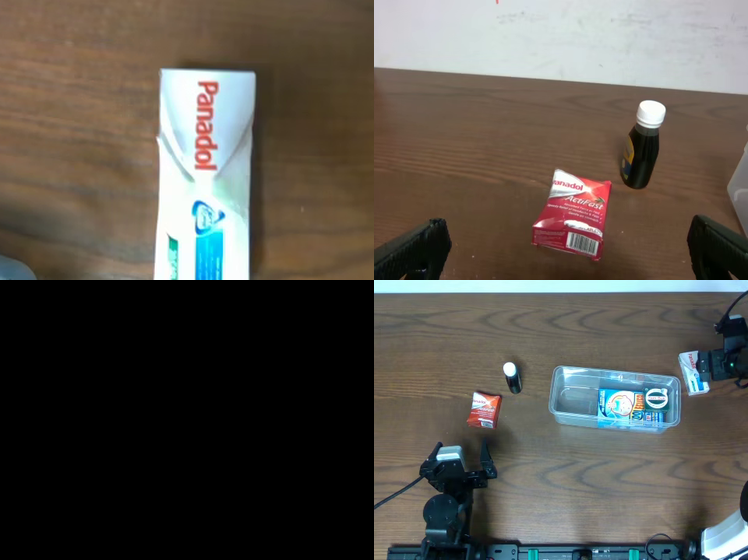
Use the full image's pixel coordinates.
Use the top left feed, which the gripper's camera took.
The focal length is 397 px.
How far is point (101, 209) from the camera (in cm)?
22.8
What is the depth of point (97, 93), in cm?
23.2
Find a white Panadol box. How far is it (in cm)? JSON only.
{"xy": [205, 186], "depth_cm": 20.1}
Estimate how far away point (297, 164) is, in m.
0.24
